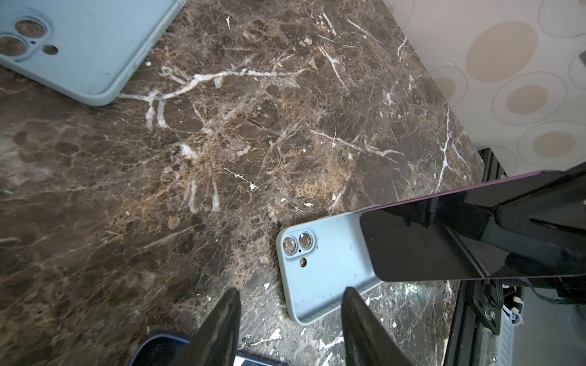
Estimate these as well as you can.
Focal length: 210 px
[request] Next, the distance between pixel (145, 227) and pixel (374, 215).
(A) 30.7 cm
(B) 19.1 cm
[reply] B
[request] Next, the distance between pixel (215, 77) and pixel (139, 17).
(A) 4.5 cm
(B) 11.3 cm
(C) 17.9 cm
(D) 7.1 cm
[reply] D
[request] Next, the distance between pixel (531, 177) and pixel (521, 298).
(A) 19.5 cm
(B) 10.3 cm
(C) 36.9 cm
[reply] C
